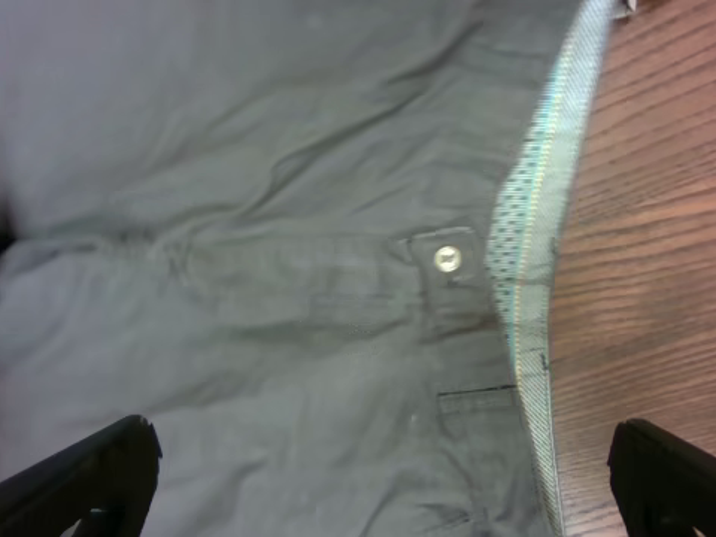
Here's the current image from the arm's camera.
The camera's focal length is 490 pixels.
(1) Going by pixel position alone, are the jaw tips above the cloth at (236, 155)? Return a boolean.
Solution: False
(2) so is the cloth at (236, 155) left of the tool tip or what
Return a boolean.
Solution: True
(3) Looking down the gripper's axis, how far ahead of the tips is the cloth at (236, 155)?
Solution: 26.1 cm
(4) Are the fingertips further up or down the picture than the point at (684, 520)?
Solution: Up
